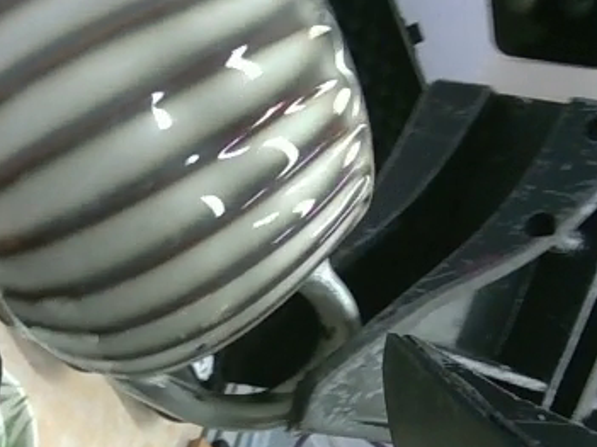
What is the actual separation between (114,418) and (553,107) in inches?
16.58

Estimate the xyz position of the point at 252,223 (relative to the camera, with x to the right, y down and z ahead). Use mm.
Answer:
(-8, 0, 117)

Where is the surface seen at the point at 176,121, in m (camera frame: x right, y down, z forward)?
(-0.019, -0.015, 0.109)

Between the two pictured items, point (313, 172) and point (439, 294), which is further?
point (439, 294)

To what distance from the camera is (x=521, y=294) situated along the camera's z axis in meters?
0.212

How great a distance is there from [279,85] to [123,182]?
0.030 meters

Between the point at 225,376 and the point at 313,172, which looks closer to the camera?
the point at 313,172

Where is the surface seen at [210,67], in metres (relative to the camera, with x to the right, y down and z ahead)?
(-0.014, -0.024, 0.111)

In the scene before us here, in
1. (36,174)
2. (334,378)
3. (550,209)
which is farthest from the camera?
(550,209)

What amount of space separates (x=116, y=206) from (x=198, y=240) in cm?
1.4

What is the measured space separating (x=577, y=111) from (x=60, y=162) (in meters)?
0.153

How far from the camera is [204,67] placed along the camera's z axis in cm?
11.1

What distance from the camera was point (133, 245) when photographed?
10.9 cm

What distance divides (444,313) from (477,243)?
0.066 ft

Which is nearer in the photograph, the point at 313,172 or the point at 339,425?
the point at 313,172

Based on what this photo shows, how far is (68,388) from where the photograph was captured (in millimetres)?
498

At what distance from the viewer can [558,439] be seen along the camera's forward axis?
9.6 cm

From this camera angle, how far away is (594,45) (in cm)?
23.3

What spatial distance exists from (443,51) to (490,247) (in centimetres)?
52.3

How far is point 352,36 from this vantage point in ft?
2.120

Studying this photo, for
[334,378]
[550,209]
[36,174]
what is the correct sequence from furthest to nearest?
[550,209]
[334,378]
[36,174]

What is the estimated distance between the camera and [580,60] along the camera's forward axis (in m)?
0.237

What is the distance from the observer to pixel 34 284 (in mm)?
111
